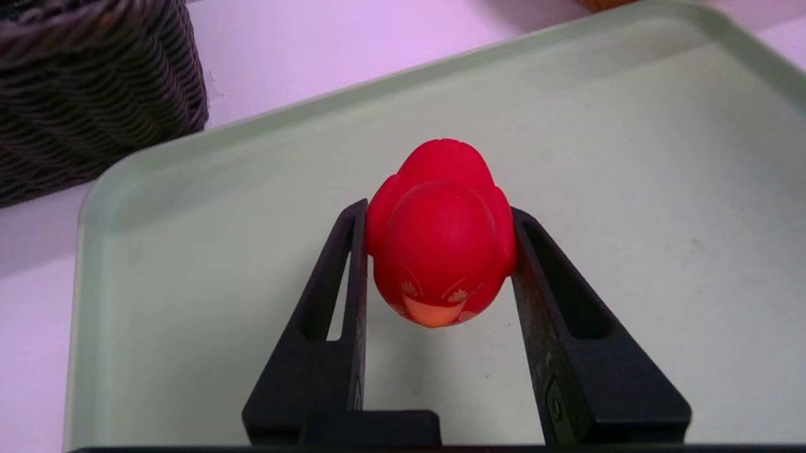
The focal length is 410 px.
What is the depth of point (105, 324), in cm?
18.5
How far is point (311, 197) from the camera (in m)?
0.21
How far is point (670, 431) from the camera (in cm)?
6.9
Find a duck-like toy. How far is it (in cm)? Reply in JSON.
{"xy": [441, 233], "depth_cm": 9.9}
